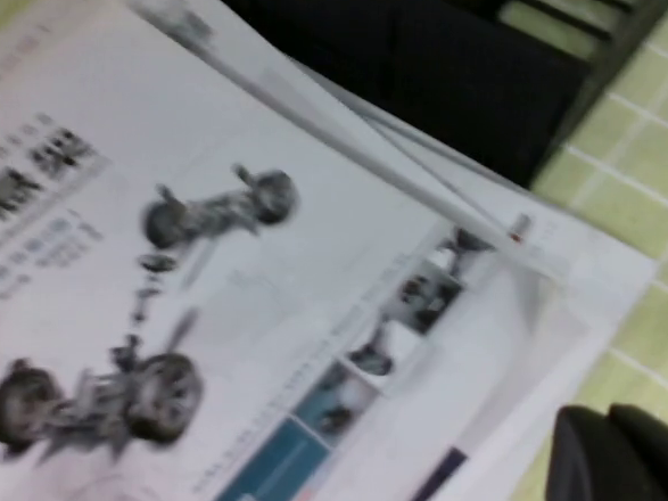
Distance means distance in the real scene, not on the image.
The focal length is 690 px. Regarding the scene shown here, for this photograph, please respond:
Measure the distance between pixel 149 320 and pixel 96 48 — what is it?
0.457 ft

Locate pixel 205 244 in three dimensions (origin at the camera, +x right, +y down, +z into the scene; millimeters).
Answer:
(-52, -3, 276)

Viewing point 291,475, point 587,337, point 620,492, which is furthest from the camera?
point 587,337

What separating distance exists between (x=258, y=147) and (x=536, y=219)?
130 mm

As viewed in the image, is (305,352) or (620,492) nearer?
(620,492)

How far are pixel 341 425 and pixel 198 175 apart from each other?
0.12 metres

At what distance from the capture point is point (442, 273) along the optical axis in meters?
0.27

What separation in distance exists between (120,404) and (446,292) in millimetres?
130

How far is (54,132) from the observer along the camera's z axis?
0.30 metres

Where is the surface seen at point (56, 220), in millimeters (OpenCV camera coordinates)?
(-114, -12, 284)

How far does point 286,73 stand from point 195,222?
3.27 inches

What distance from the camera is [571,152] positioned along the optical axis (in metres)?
0.37

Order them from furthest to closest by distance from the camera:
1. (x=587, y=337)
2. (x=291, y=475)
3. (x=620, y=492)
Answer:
(x=587, y=337)
(x=291, y=475)
(x=620, y=492)

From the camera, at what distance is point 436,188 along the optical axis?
0.29 meters

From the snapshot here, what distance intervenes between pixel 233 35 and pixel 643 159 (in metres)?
0.22

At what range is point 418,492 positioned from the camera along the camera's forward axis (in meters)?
0.26

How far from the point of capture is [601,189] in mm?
360

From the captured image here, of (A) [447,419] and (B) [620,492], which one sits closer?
(B) [620,492]

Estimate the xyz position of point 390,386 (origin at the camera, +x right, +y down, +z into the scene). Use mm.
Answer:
(21, 50, 253)

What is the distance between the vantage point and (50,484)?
24.3 centimetres

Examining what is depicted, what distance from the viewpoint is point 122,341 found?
0.855 ft

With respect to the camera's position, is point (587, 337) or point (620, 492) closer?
point (620, 492)

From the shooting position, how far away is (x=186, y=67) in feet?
1.03
